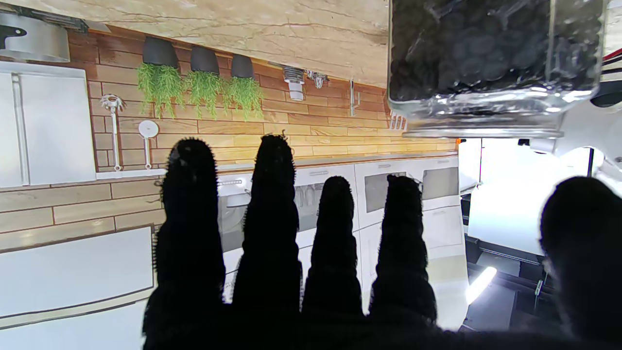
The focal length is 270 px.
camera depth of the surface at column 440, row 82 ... 14.8 cm
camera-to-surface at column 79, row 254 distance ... 41.3 cm
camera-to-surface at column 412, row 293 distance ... 8.8 cm
